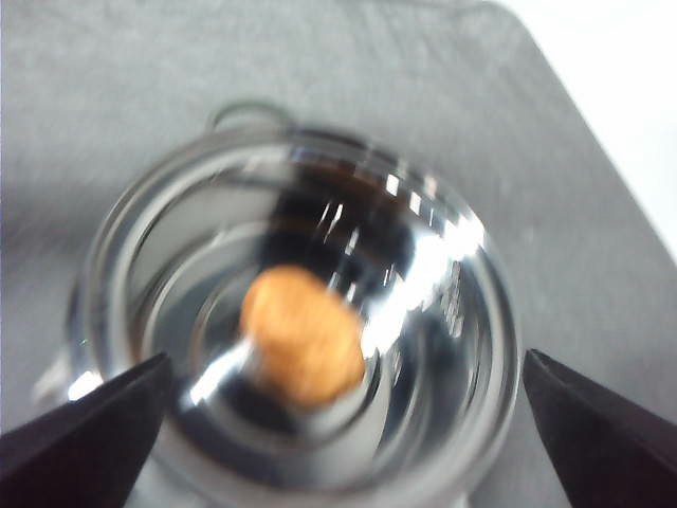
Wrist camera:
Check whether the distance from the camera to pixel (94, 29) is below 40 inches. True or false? true
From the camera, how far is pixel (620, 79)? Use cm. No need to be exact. The camera is 64 centimeters from pixel (620, 79).
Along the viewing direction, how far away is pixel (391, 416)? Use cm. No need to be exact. Its depth is about 32 centimeters.
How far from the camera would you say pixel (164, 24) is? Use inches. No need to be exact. 21 inches, roughly.
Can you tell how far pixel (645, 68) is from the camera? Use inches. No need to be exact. Its depth is about 24 inches.
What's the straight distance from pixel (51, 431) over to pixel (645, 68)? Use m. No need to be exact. It's about 0.72 meters.
